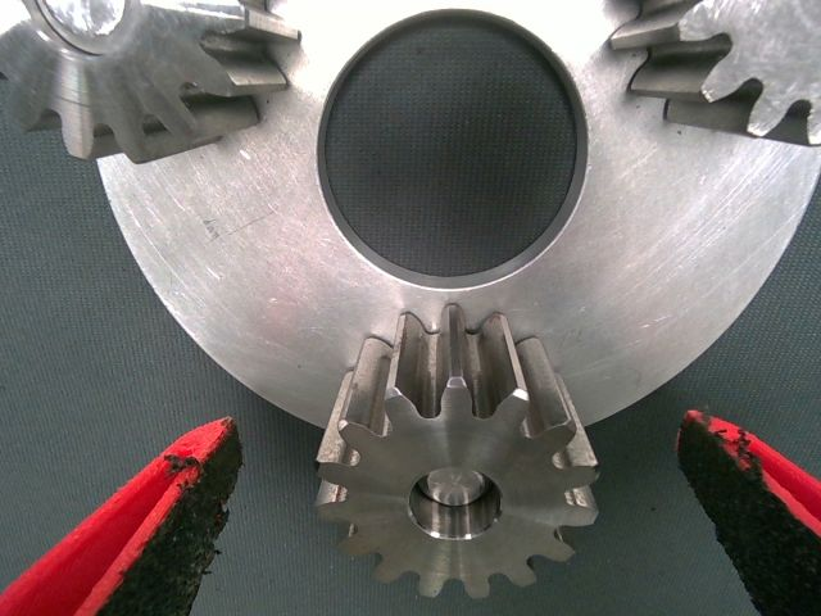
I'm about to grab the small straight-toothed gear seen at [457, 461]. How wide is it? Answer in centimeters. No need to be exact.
5
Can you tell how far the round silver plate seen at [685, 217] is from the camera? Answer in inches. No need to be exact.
4
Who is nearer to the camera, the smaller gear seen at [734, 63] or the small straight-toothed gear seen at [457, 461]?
smaller gear
